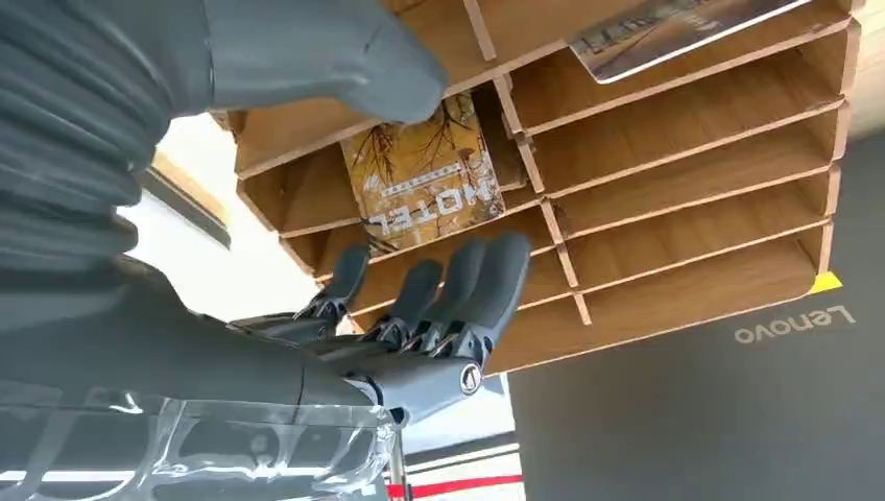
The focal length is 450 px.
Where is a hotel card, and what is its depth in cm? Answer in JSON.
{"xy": [423, 172], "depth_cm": 16.4}
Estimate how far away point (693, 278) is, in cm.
20.2
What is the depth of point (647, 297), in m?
0.205
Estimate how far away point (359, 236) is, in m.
0.192
